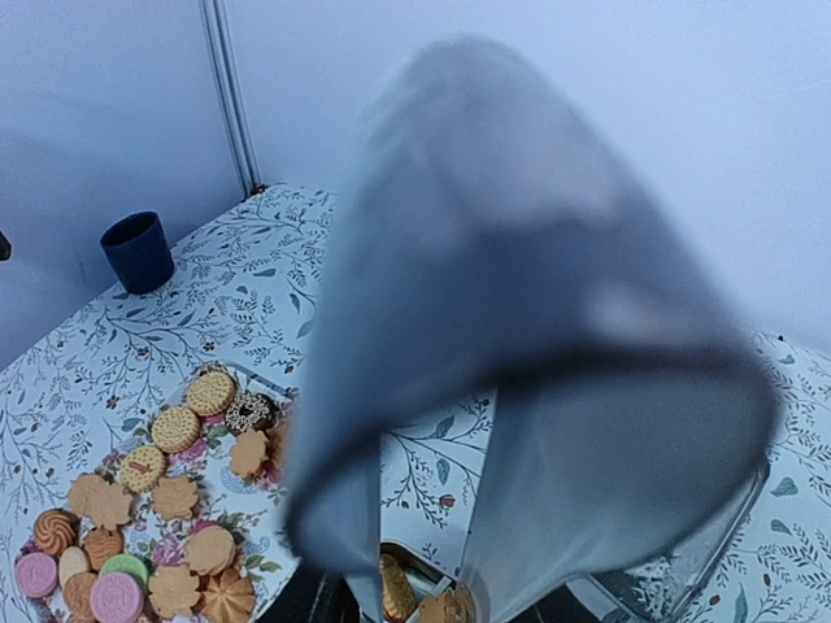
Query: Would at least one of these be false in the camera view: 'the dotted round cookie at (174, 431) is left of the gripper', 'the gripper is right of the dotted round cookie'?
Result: No.
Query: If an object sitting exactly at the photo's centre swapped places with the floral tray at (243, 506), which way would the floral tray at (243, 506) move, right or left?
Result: Right.
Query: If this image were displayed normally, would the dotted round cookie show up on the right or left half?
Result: Left.
